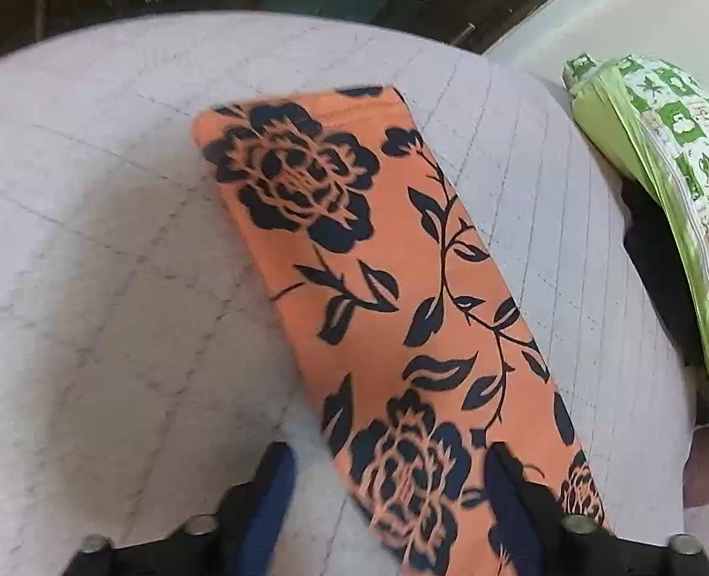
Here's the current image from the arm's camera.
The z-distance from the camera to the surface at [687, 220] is 28.9 cm.
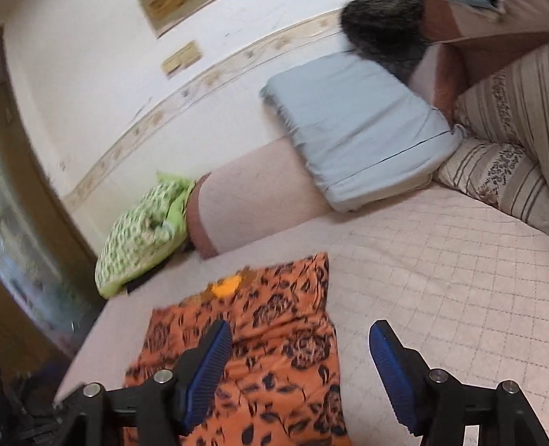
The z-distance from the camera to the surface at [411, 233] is 46.9 cm.
